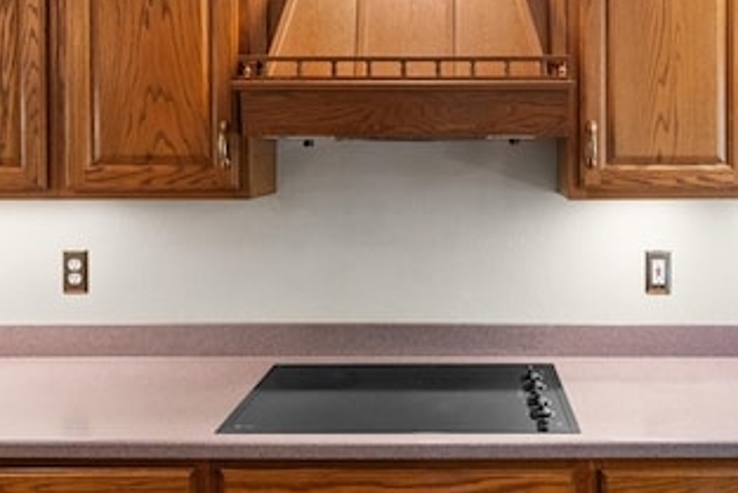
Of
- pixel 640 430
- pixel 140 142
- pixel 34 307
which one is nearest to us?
pixel 640 430

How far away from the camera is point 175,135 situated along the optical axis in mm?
1839

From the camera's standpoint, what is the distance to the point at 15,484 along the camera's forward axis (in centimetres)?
160

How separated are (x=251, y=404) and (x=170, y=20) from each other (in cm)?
87

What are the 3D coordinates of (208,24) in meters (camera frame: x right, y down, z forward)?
(-0.36, -0.50, 1.81)

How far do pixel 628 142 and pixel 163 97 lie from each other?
105 centimetres

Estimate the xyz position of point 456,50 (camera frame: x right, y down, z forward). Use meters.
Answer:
(0.19, -0.42, 1.71)

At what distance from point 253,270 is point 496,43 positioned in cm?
88

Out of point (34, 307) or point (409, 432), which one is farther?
point (34, 307)

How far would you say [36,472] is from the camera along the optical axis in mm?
1595

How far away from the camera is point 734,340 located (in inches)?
80.9

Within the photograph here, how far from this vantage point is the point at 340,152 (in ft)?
6.92

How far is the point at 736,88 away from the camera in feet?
5.72

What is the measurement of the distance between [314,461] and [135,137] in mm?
823

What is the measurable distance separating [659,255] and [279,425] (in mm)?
1066

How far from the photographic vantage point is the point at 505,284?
211 cm

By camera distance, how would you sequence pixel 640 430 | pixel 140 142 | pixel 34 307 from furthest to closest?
1. pixel 34 307
2. pixel 140 142
3. pixel 640 430

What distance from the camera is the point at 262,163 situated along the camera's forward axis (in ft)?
6.48

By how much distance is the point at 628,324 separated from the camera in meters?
2.08

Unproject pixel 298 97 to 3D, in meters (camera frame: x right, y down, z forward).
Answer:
(-0.15, -0.31, 1.67)

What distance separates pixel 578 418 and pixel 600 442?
119 millimetres

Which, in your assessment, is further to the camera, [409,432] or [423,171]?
[423,171]

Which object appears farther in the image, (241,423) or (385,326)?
(385,326)
